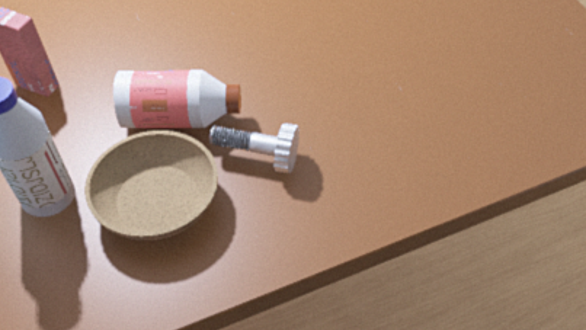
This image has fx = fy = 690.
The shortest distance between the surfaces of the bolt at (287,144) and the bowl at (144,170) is 1.3 cm.
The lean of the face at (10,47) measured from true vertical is 0°.
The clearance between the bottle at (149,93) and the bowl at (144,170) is 1.8 cm.
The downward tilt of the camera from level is 52°.
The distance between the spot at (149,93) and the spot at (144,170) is 7.6 cm.
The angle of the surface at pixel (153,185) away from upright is 90°.
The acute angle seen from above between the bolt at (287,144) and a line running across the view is 14°.
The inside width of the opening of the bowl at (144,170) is 11.3 cm.
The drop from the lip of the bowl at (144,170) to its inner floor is 2.7 cm.
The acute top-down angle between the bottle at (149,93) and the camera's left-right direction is 0°.
